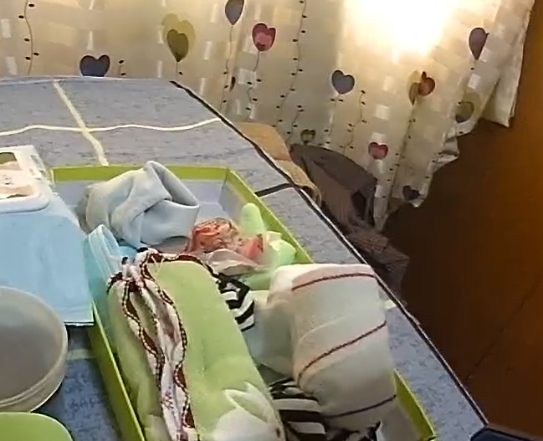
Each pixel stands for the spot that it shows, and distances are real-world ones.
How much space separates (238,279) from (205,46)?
21.64 inches

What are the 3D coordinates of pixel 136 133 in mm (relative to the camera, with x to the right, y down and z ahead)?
(-137, -96, 529)

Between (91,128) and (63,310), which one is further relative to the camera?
(91,128)

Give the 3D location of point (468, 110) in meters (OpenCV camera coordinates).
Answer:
(0.405, -0.241, 0.991)

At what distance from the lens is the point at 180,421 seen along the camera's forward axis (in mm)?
183

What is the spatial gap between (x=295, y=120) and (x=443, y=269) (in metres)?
0.46

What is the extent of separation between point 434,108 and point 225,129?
570mm

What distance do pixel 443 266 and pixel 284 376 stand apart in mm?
913

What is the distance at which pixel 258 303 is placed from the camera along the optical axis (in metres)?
0.29

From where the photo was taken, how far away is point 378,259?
2.955 ft

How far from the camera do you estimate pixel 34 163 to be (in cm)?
30.6

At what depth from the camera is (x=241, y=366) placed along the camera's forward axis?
21.9cm

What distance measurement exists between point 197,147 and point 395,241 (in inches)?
31.26

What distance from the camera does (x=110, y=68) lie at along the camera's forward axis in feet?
2.39

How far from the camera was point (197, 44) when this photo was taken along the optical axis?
0.77 meters

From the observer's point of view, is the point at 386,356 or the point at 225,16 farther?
the point at 225,16

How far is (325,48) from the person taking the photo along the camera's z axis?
37.57 inches

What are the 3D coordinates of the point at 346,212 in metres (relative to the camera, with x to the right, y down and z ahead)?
(0.138, -0.019, 0.945)

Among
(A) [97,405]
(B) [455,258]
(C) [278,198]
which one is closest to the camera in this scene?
(A) [97,405]

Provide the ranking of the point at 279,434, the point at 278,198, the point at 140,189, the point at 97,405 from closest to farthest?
1. the point at 279,434
2. the point at 97,405
3. the point at 140,189
4. the point at 278,198

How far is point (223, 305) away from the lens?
24.8cm

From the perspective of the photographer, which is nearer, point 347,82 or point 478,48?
point 478,48

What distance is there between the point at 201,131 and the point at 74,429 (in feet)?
1.31
